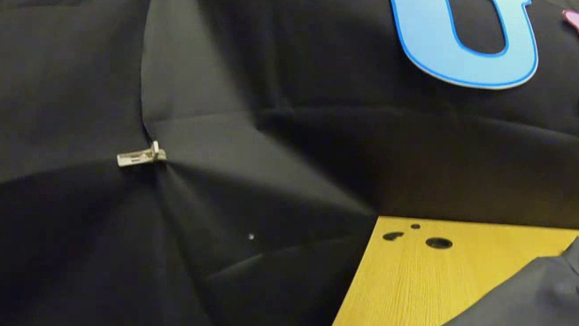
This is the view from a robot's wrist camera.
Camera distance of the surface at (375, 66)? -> 0.499 metres
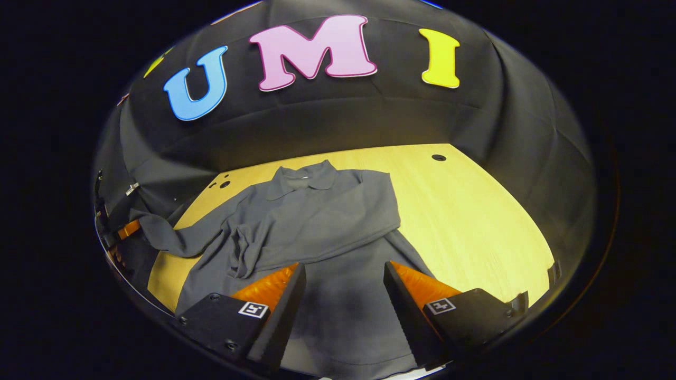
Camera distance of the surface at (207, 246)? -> 0.317 metres
